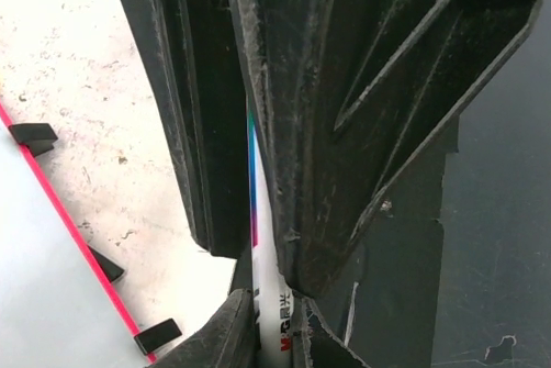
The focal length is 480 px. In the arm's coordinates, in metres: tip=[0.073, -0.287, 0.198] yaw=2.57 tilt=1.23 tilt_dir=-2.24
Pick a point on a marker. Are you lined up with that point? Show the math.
Marker: at (272, 335)
Going straight down, the gripper lands at: (274, 301)
Gap right in the image ≈ -0.008 m
Gap up in the image ≈ -0.016 m
Image right, in the arm's axes = (cos(yaw), sin(yaw)) = (cos(2.57), sin(2.57)) = (-0.841, 0.541)
Image up, in the arm's axes = (-sin(yaw), cos(yaw)) = (-0.541, -0.841)
Move = gap right × image right + gap up × image up = -0.008 × (-0.841, 0.541) + (-0.016) × (-0.541, -0.841) = (0.015, 0.009) m
New position = tip + move = (0.073, -0.287) + (0.015, 0.009) = (0.088, -0.278) m
Length of the move = √(0.015² + 0.009²) = 0.017 m
Lined up (within 0.02 m)? 0.017 < 0.02, so yes
